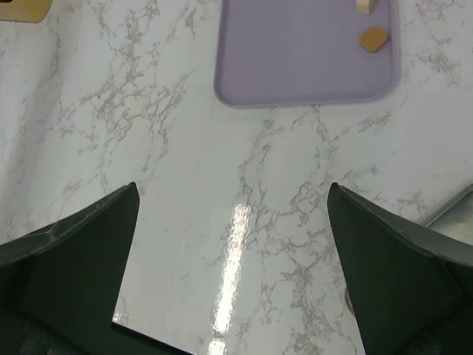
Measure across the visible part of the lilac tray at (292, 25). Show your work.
Physical size ≈ 22.6 cm
Edges: (221, 21), (394, 21)
Size in the image = 394 − 221 = 173 px
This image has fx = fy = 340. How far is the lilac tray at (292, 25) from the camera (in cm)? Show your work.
Distance = focal length × physical size / size in the image = 340 × 22.6 / 173 = 44.4 cm
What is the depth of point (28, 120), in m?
0.576
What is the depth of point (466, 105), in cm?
35.4
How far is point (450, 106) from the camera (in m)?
0.359
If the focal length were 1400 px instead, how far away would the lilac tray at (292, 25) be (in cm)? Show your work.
Distance = focal length × physical size / size in the image = 1400 × 22.6 / 173 = 182.9 cm
